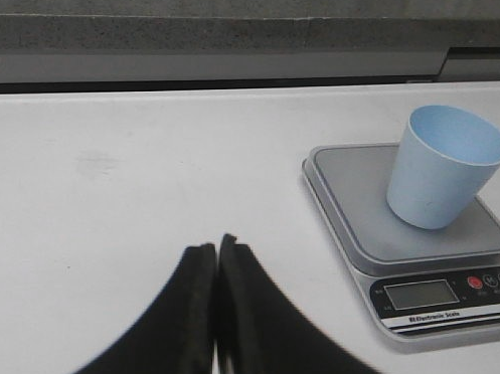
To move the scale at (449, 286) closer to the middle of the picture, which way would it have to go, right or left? left
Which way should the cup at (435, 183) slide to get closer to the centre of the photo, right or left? left
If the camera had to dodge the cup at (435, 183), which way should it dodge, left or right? left
